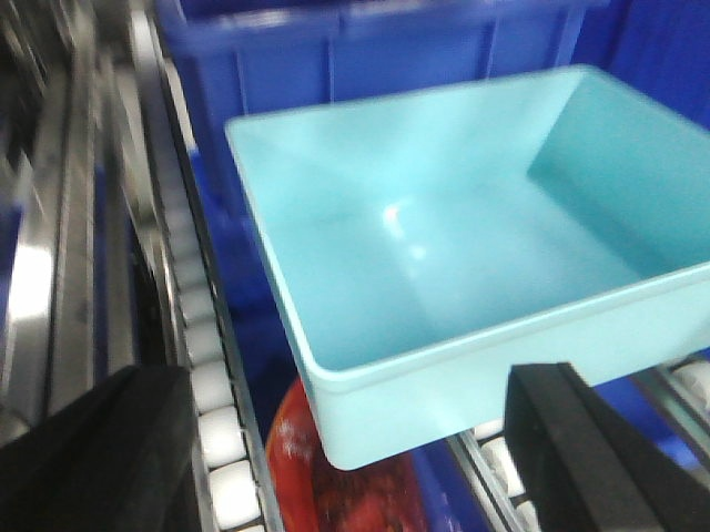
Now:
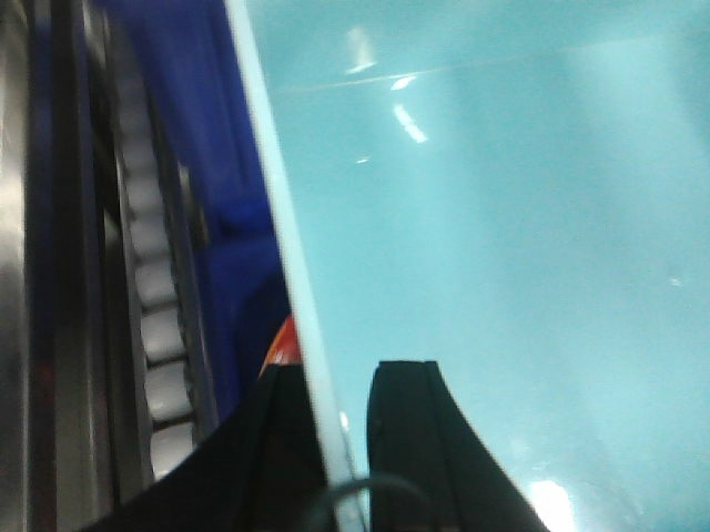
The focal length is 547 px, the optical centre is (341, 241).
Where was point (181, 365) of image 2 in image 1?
[213, 325]
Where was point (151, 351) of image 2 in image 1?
[188, 319]
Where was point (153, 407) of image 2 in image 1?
[191, 354]
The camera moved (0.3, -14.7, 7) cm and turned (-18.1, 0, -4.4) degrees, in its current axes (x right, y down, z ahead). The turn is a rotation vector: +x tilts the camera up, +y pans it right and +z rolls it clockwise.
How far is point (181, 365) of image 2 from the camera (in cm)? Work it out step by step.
In image 1: (213, 325)
Lens distortion: small
Corrected for the turn = (213, 325) rotated by (18.1, 0, 4.4) degrees = (213, 141)
Parallax in y = 141 - 365 = -224 px
Pixels from centre = 141 - 241 = -100 px
Depth = (focal length * move down - pixels from centre * move ahead) / parallax = (547 * (-14.7) - (-100) * 7) / (-224) = (-8040.9 - (-700)) / (-224) = -7340.9 / (-224) = 32.8 cm
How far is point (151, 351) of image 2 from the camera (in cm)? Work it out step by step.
In image 1: (188, 319)
Lens distortion: small
Corrected for the turn = (188, 319) rotated by (18.1, 0, 4.4) degrees = (188, 133)
Parallax in y = 133 - 351 = -218 px
Pixels from centre = 133 - 241 = -108 px
Depth = (focal length * move down - pixels from centre * move ahead) / parallax = (547 * (-14.7) - (-108) * 7) / (-218) = (-8040.9 - (-756)) / (-218) = -7284.9 / (-218) = 33.4 cm
